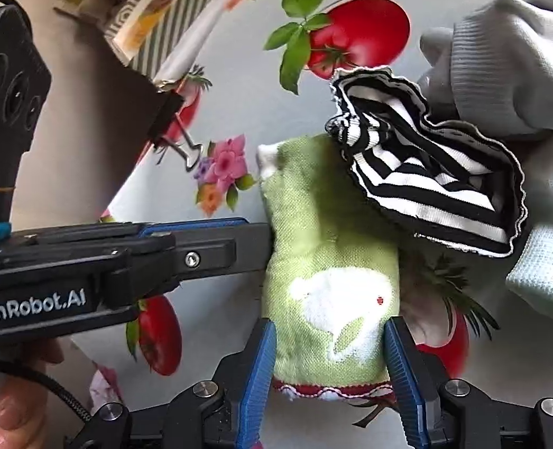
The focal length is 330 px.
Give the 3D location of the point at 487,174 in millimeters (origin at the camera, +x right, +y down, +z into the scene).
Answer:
(75, -19, 98)

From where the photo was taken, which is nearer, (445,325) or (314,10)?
(445,325)

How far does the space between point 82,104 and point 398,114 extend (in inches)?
38.55

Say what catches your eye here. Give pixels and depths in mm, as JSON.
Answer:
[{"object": "black-and-white striped cloth", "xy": [432, 183], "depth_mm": 103}, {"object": "folded green towel", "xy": [326, 263], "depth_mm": 121}]

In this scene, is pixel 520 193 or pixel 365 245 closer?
pixel 520 193

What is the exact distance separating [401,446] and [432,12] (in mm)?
227

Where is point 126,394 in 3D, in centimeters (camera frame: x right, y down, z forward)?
(-15.5, 16.2, 26.6)

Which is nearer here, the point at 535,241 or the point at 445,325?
the point at 535,241

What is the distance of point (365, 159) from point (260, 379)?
0.078m

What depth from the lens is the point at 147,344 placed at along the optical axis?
24.7 cm

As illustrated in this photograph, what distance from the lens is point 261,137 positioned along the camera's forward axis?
7.70 inches

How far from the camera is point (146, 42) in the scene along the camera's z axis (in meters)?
0.282

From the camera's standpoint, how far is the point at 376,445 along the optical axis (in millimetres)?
126

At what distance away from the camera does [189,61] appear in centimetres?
30.0

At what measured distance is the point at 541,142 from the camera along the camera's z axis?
0.083 metres

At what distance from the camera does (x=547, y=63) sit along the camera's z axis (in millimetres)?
64

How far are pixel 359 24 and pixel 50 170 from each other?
0.952 metres

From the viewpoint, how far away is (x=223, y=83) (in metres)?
0.230
